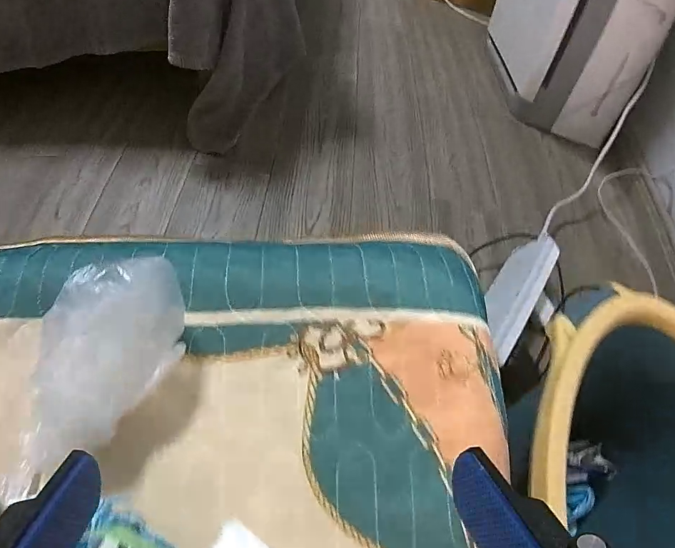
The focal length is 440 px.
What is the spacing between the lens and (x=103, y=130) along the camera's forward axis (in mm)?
642

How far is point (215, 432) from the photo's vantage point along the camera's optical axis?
20.1 centimetres

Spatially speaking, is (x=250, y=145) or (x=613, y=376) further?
(x=250, y=145)

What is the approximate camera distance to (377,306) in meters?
0.244

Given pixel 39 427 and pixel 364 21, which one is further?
pixel 364 21

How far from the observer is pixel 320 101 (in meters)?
0.751

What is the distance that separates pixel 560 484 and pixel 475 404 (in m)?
0.067

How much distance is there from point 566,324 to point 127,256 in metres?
0.263

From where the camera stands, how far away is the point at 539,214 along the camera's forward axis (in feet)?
2.264

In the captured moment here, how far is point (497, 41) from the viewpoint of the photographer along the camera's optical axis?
37.49 inches

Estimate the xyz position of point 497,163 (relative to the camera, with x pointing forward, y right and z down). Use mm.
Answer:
(742, 292, -205)

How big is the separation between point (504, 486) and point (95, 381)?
16.1 cm

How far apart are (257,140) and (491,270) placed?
40.4cm

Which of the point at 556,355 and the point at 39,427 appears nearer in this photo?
the point at 39,427

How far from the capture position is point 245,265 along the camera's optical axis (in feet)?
0.792

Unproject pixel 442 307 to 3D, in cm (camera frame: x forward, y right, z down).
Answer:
(25.5, 6.3, 1.8)

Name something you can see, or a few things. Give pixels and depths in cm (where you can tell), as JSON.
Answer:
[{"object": "white appliance", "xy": [589, 4]}, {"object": "power strip", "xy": [525, 282], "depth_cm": 51.0}, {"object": "plastic bag", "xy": [108, 347], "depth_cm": 16.3}]

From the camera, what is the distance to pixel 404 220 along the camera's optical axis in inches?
24.49
